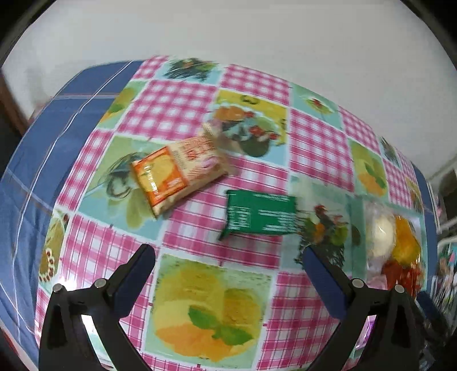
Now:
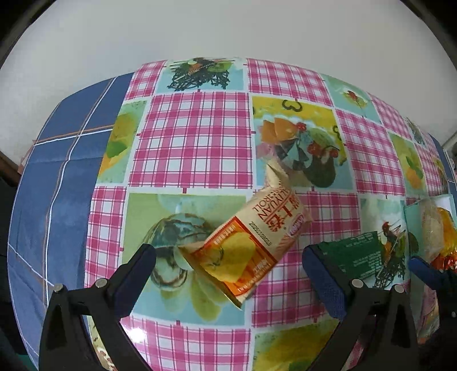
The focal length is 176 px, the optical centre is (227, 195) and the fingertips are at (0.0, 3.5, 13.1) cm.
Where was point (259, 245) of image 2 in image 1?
[176, 167]
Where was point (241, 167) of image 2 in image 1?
[191, 131]
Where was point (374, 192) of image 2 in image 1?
[311, 176]
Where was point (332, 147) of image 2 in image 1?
[273, 132]
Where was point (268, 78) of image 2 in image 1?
[238, 79]
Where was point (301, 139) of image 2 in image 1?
[245, 122]
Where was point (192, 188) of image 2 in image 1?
[154, 138]
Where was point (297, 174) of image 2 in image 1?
[232, 143]
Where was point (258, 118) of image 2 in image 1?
[217, 104]
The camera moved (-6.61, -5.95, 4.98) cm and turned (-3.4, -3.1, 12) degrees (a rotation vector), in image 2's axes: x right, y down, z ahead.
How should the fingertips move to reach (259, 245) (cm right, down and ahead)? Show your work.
Match in image 1: (176, 167)
Lens distortion: small
With the camera's turn undone = (176, 167) rotated by (3.4, 3.1, -12) degrees = (180, 167)
Disparity in x = 180 − 259 = -79 px
Pixels from centre = 180 − 227 = -47 px
Depth = (focal length × move right − pixels from centre × move ahead) ÷ disparity = (176 × (-6.61) − (-47) × 4.98) ÷ (-79) = (-1163.36 − (-234.06)) ÷ (-79) = -929.3 ÷ (-79) = 11.8 cm
Right of the camera ≈ 2.2 cm
Down from the camera ≈ 3.5 cm
From the fingertips = (right, down, depth) − fingertips = (2.2, 3.5, 11.8) − (0.0, 3.5, 13.1) = (2.2, 0.0, -1.3) cm
Between the fingers? maybe
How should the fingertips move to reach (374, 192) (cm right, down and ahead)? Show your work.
Match in image 1: (311, 176)
Lens distortion: too large to triangulate
Depth ≈ 15.9 cm
Right of the camera ≈ 18.1 cm
Down from the camera ≈ -0.3 cm
From the fingertips = (right, down, depth) − fingertips = (18.1, -0.3, 15.9) − (0.0, 3.5, 13.1) = (18.1, -3.8, 2.8) cm
Between the fingers? no
